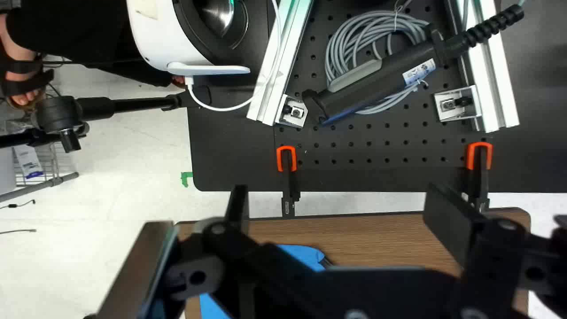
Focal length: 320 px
What's the 3D distance the perforated black plate @ (363, 135) to the surface at (189, 47) in cm? Format: JSON -> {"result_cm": 27}
Kindly provide the distance between the surface at (203, 23) and the surface at (60, 181). Use cm. Format: JSON -> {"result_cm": 144}
When you look at this picture and think about how far things are from the camera, which would you say is nearer, the surface at (189, 47) or the surface at (122, 203)? Format: JSON -> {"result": "surface at (189, 47)"}
What depth would a depth sensor at the camera report for the perforated black plate @ (363, 135) in cm? Format: JSON -> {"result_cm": 48}
For my depth test, please say which of the surface at (19, 258) and the surface at (203, 23) is the farther object. Format: JSON -> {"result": "surface at (19, 258)"}
